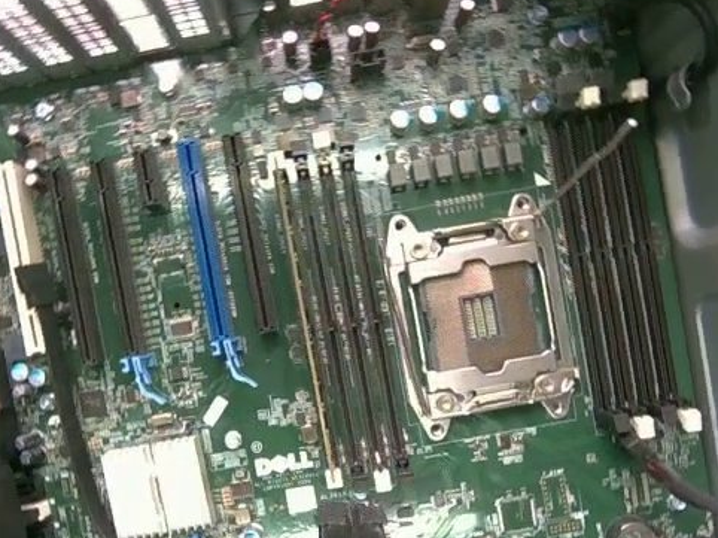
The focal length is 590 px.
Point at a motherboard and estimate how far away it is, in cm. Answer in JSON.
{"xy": [356, 245], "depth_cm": 26.5}
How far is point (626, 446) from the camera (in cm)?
24.9
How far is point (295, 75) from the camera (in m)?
0.269
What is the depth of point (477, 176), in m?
0.267
